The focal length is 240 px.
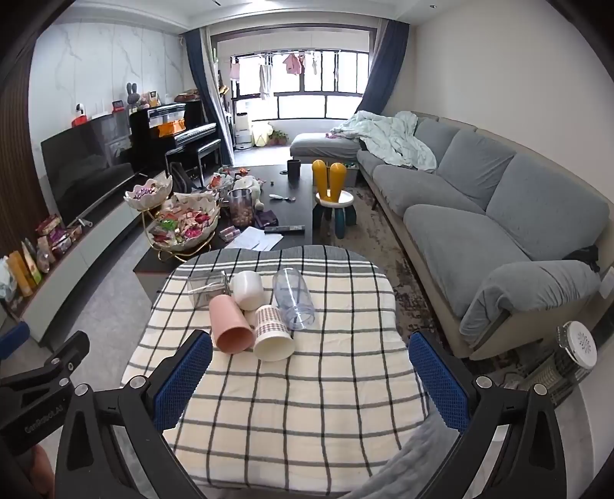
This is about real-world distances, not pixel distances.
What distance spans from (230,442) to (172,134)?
8.566ft

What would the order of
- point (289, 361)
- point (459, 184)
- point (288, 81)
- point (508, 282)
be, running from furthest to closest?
point (288, 81)
point (459, 184)
point (508, 282)
point (289, 361)

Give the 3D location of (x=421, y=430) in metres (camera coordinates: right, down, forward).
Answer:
(0.182, 0.273, 0.284)

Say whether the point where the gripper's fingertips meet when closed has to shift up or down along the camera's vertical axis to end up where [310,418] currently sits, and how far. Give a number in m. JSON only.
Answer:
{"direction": "down", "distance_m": 0.213}

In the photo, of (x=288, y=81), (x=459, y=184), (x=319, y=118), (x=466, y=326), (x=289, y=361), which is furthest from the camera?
(x=319, y=118)

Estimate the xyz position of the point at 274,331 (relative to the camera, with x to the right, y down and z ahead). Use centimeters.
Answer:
(-6.0, 11.4, 38.7)

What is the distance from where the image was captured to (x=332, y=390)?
0.366m

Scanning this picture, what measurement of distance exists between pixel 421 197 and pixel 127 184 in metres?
2.482

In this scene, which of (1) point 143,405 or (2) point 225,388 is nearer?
(1) point 143,405

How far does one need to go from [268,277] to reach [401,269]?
3.322 feet

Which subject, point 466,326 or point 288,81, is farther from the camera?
point 288,81

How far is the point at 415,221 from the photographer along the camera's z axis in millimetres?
1080

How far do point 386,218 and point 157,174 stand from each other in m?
2.221

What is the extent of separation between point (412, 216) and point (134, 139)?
2692mm

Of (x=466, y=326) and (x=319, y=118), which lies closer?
(x=466, y=326)

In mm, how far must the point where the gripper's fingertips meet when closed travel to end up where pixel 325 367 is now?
313

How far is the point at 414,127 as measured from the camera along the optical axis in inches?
84.13

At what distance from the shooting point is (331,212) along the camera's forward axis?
5.828 ft

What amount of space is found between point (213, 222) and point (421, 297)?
107.9cm

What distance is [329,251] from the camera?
0.662 metres

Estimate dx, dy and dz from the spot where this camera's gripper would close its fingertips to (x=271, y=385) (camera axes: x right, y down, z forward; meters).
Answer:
(-0.069, 0.176, 0.242)

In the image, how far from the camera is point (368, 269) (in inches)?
23.75

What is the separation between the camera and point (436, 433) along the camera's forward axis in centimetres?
26.1

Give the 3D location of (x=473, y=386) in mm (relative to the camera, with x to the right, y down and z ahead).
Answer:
(58, 44, 61)

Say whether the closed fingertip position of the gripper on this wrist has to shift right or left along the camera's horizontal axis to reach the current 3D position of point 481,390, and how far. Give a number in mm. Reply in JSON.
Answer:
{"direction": "right", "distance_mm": 59}

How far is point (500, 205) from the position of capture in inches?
40.31

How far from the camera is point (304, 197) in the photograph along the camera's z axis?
1.191m
